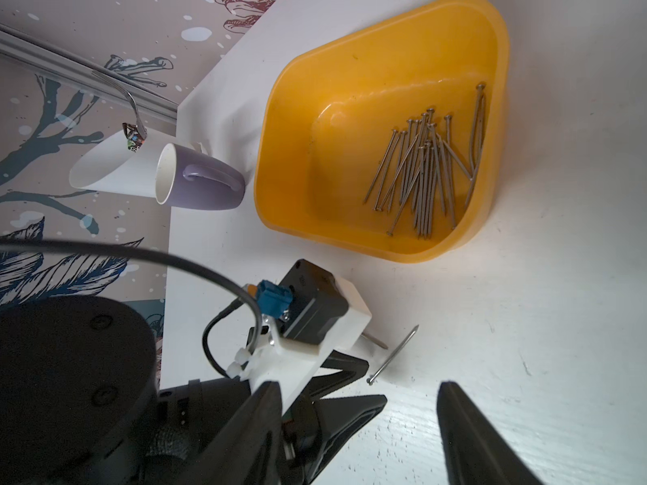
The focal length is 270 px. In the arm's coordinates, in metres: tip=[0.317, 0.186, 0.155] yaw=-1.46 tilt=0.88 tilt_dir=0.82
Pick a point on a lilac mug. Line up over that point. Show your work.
Lilac mug: pixel (196, 182)
Spot straight below the gripper: (477, 337)
Error right in the image ≈ -0.331 m
Error up in the image ≈ 0.164 m
Image right, in the arm's axes = (cos(yaw), sin(yaw)) = (cos(-1.46), sin(-1.46)) = (0.111, -0.994)
Image up, in the arm's axes = (-sin(yaw), cos(yaw)) = (0.994, 0.111)
Move = error right × image right + error up × image up = -0.331 × (0.111, -0.994) + 0.164 × (0.994, 0.111) = (0.126, 0.347) m
Target = tip + move = (0.317, 0.186) + (0.126, 0.347) = (0.443, 0.533) m
Length of the move = √(0.126² + 0.347²) = 0.369 m
Lined up before moving (within 0.02 m)? 0.369 ≥ 0.02, so no
